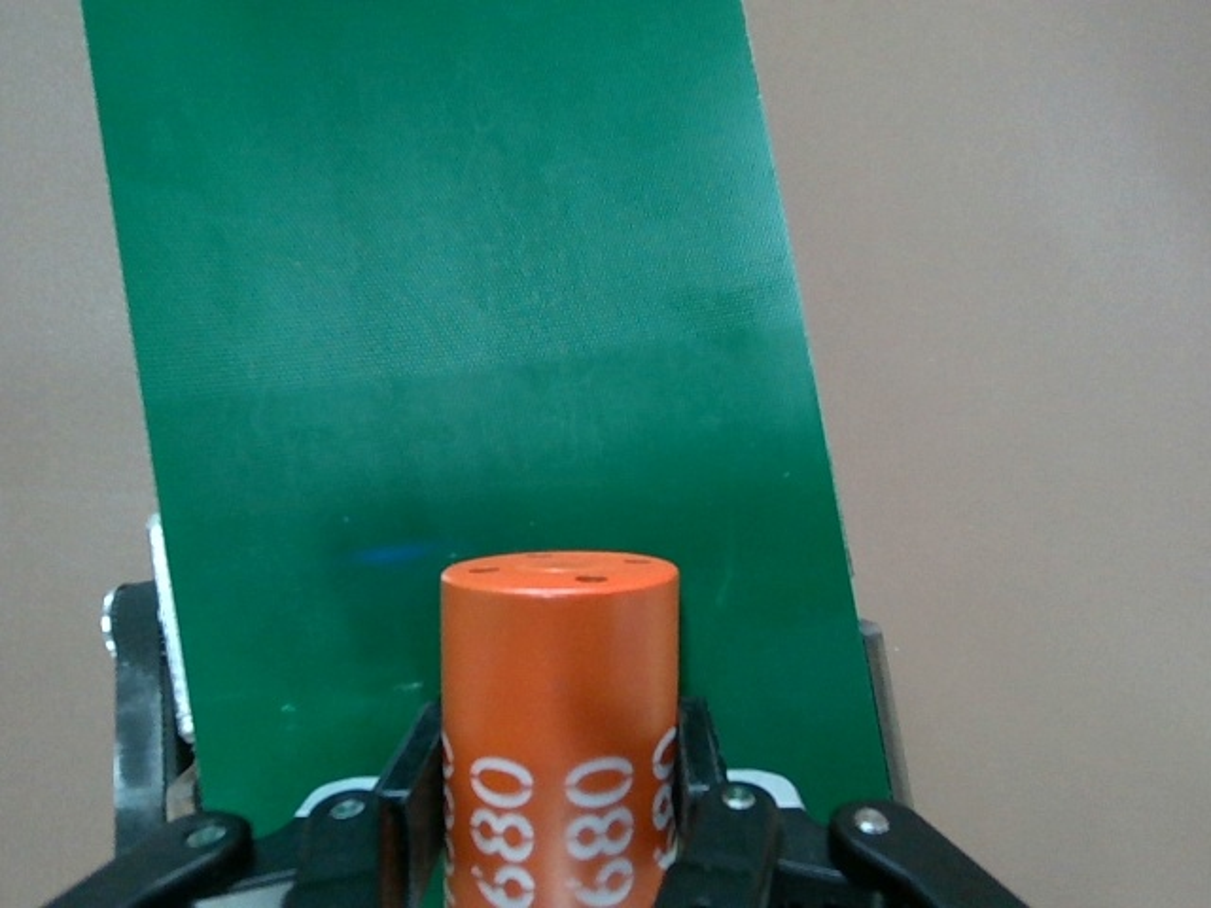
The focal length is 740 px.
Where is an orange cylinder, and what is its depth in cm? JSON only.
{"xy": [557, 638], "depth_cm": 11.6}
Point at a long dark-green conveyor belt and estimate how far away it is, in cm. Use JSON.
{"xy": [464, 294], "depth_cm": 16.4}
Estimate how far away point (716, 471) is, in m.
0.17
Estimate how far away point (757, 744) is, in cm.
16.9
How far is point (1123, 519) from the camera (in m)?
0.27
